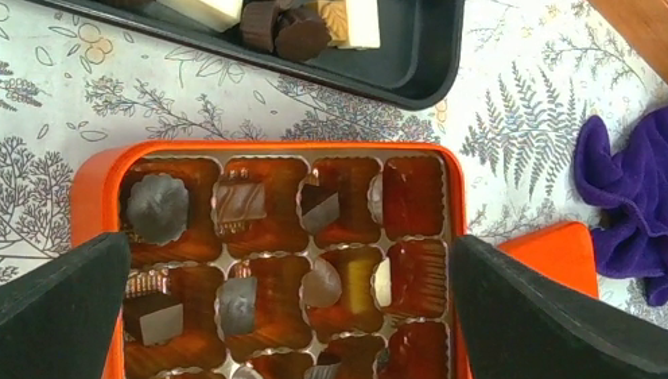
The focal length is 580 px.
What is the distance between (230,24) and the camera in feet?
0.891

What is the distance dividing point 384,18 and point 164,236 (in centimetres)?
19.1

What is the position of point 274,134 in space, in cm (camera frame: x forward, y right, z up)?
(30.4, -3.2, 2.9)

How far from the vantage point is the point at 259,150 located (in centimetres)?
23.6

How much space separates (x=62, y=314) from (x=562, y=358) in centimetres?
8.6

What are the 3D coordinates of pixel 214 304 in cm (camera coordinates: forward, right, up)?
(24.6, -5.1, -4.9)

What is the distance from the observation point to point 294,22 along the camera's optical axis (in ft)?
0.926

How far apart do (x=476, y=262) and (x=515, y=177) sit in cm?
31.0

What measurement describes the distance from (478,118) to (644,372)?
13.53 inches

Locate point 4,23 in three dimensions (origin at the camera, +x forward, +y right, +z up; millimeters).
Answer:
(226, -135, 68)

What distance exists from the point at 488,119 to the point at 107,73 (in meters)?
0.260

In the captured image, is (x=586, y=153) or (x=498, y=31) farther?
(x=586, y=153)

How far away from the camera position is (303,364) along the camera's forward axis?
26.4 centimetres

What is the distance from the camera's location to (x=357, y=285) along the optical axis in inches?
11.96

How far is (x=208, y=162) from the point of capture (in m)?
0.236

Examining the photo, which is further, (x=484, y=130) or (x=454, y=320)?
(x=484, y=130)

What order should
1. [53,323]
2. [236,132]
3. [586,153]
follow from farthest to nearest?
1. [586,153]
2. [236,132]
3. [53,323]

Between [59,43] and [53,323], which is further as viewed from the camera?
[59,43]

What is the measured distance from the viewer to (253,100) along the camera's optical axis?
0.971ft

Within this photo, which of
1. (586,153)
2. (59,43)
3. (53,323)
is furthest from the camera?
(586,153)

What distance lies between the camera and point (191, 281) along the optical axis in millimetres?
249

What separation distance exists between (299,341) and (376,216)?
0.251 feet

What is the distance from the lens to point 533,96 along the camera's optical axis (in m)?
0.439
